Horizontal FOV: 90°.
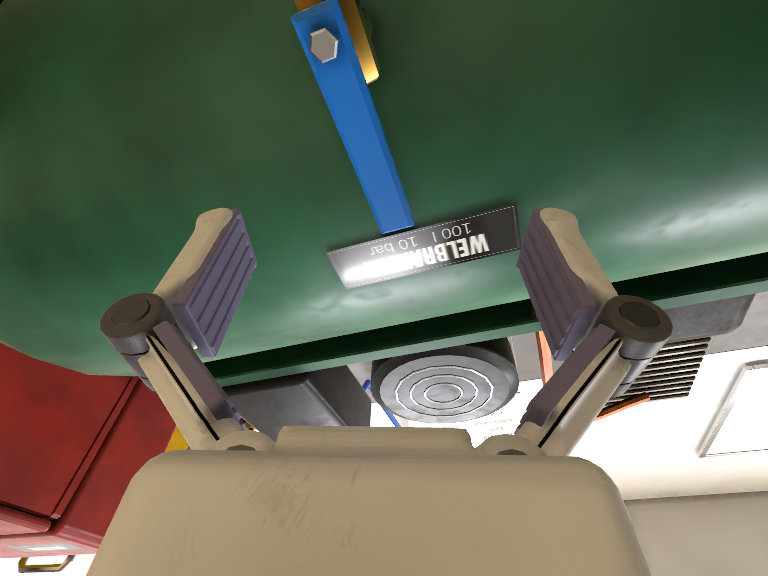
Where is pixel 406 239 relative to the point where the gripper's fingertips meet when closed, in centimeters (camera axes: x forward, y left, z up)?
(10.2, -1.4, 1.2)

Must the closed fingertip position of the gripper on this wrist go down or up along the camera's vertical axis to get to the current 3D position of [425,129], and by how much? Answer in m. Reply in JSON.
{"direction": "up", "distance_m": 0.065}

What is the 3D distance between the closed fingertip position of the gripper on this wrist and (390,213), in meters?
0.039

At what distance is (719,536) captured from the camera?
6.177ft

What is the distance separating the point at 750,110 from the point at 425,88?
154mm

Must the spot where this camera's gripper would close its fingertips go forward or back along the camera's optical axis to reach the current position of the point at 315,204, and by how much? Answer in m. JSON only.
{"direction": "forward", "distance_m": 0.093}

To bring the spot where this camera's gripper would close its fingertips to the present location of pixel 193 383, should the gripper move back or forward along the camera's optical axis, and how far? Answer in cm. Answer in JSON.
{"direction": "back", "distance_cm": 5.5}

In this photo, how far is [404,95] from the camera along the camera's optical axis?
19.4 cm

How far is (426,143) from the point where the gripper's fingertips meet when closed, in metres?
0.093

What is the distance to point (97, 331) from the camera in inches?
12.48

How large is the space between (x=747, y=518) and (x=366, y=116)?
2.796 meters

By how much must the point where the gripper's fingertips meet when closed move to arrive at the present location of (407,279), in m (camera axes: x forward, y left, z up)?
(0.132, -0.016, -0.012)

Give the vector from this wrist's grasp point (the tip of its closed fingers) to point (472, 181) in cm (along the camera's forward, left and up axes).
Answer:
(7.6, -4.8, 4.1)

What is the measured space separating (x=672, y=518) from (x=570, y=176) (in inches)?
102.09

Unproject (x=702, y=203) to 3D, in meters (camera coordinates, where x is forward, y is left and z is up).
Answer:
(0.216, -0.180, 0.048)

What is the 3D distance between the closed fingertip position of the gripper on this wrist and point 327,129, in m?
0.103

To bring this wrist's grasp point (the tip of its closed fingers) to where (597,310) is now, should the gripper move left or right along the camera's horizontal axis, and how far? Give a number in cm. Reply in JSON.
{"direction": "right", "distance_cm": 5.6}

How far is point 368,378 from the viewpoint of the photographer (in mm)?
1320

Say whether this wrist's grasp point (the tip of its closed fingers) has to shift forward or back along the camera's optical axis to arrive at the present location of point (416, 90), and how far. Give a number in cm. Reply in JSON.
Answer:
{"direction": "forward", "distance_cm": 5.7}

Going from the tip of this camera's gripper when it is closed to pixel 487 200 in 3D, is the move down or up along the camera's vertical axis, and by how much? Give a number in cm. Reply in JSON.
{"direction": "up", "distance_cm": 3.2}
